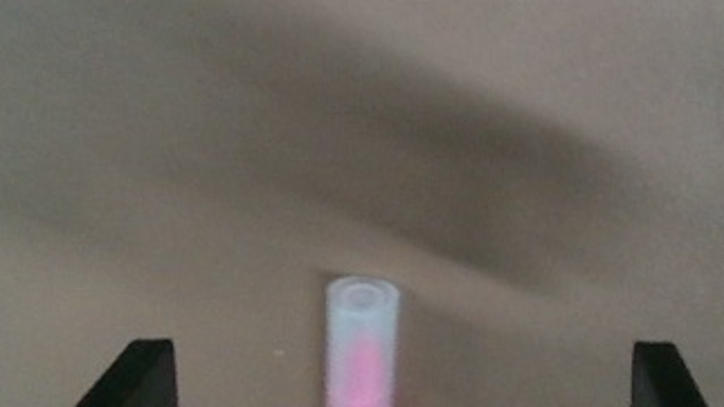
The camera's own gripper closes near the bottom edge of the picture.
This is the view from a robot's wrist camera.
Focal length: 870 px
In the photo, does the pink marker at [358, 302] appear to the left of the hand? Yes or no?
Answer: yes
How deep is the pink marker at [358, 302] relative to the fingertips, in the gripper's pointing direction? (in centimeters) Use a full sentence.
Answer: Projected onto the approach axis, the distance from the fingertips to the pink marker at [358, 302] comes to 3.2 centimeters.
